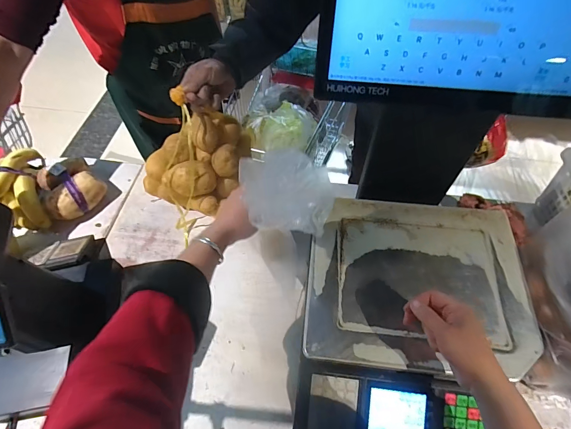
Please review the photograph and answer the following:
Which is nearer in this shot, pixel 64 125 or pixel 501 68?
pixel 501 68

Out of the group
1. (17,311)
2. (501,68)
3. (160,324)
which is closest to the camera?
(160,324)

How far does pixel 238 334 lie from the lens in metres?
0.652

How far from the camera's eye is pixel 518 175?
5.823 ft

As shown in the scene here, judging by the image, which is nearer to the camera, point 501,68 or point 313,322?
point 501,68

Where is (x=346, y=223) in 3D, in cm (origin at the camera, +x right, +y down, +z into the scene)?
(11.0, 1.6, 59.4)

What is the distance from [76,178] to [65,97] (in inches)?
56.82

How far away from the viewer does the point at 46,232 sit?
2.514 ft

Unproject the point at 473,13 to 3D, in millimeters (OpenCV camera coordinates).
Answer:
(201, -215, 350)

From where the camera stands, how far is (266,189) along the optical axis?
0.418 metres

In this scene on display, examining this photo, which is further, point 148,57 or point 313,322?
point 148,57

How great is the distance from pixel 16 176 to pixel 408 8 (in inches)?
33.40

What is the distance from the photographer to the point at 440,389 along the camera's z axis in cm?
49.3

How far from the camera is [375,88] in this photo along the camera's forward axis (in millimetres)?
409

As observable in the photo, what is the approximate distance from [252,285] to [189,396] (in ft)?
0.752

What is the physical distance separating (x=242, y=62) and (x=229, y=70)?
38 millimetres

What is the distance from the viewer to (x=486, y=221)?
1.926 feet

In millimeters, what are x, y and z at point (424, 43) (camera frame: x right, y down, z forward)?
(160, -196, 375)

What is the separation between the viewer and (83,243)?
710mm

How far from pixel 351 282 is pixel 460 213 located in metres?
0.250

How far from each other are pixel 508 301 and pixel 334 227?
297 millimetres

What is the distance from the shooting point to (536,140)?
6.117 feet

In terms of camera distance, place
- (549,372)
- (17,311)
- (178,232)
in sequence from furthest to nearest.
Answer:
1. (178,232)
2. (549,372)
3. (17,311)
